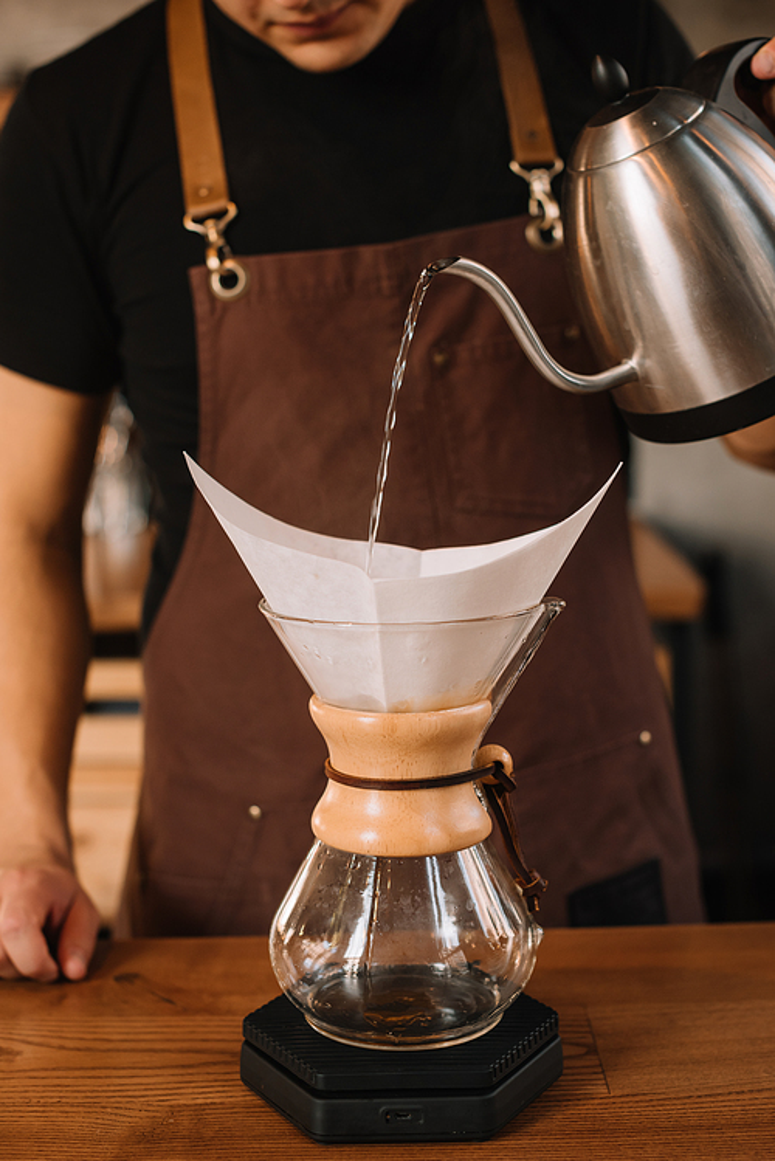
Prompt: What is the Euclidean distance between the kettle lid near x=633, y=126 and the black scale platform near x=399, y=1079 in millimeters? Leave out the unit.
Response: 499

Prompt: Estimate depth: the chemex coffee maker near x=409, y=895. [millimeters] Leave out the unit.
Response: 758

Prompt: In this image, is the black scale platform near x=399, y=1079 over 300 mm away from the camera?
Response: Yep

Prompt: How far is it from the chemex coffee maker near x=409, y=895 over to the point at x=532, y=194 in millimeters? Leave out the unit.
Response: 565

